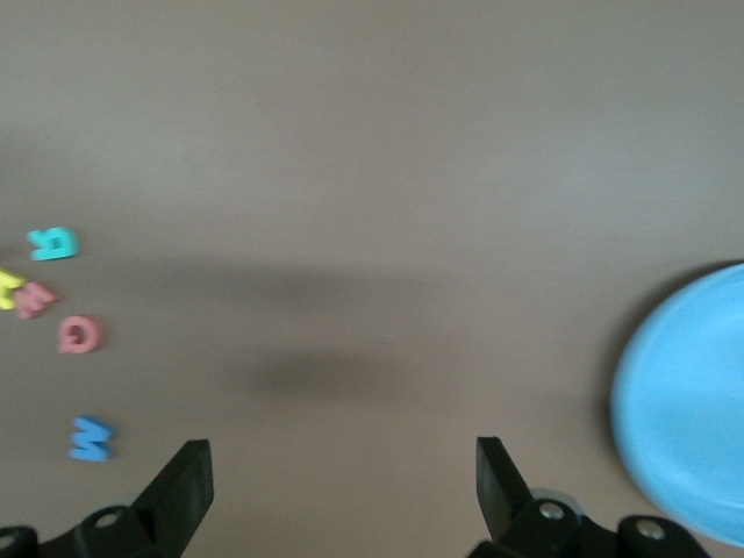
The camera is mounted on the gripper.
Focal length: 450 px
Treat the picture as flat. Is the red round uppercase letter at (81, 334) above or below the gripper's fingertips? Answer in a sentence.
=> The red round uppercase letter at (81, 334) appears above the gripper's fingertips in the picture.
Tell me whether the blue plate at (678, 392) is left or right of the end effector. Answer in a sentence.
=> From the hand's current position, the blue plate at (678, 392) is to the right.
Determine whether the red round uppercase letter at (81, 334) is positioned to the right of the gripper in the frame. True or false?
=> False
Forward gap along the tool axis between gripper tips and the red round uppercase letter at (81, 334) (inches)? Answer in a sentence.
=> Moving straight along its axis, the tool tip reaches the level of the red round uppercase letter at (81, 334) after 8.6 inches.
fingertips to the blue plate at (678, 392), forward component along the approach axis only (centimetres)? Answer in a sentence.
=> Only counting the approach direction, the blue plate at (678, 392) is forward of the fingertip plane by 14.0 centimetres.
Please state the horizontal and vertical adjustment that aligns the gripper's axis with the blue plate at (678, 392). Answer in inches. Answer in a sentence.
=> The sideways and vertical offset from the gripper's axis to the blue plate at (678, 392) is 8.8 inches to the right and 1.4 inches down.
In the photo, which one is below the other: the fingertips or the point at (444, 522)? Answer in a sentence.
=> In the photo, the point at (444, 522) is below the fingertips.
